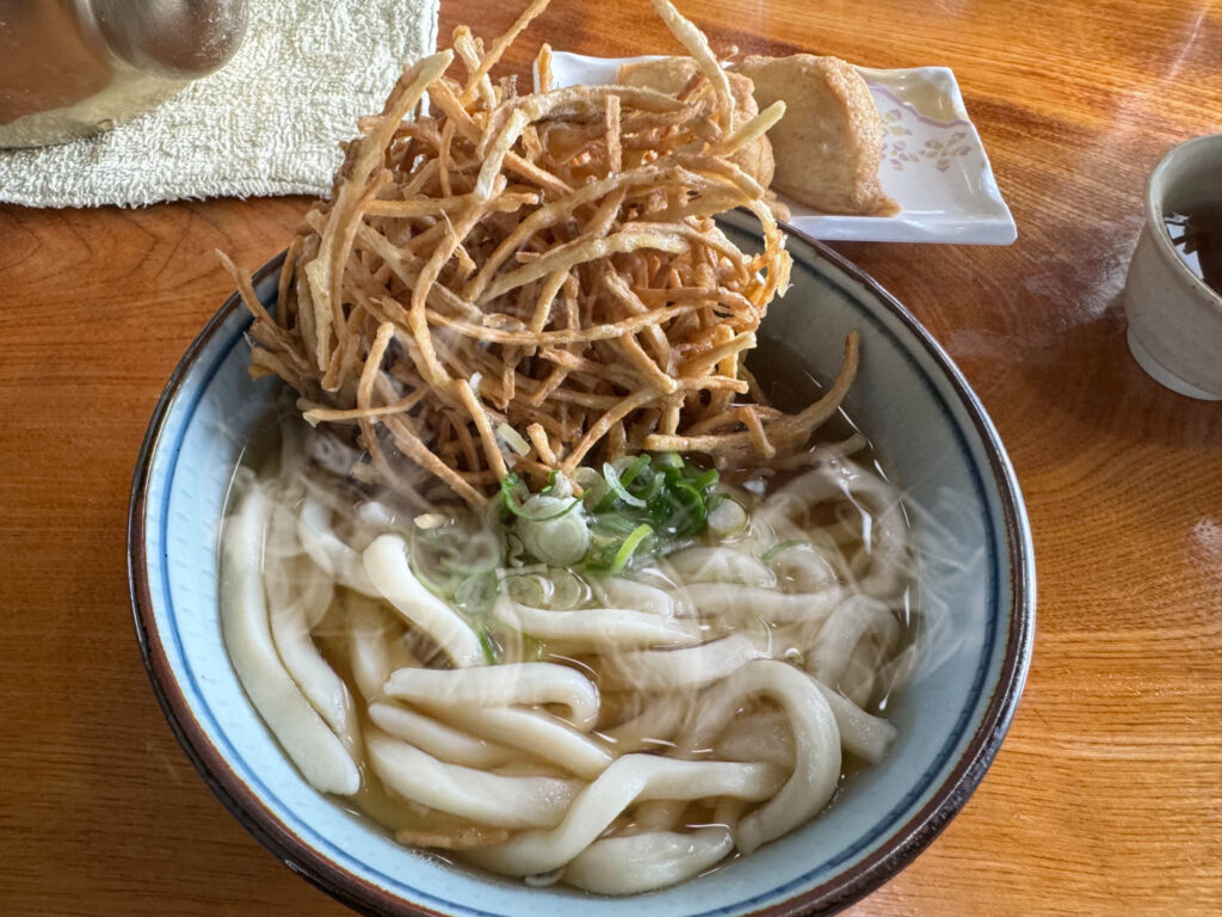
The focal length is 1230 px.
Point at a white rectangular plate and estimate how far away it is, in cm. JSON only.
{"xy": [906, 168], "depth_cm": 38.6}
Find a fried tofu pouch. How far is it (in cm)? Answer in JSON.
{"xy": [822, 134], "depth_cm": 35.8}
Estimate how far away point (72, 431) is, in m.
0.291
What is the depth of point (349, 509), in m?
0.272
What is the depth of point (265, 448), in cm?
27.4
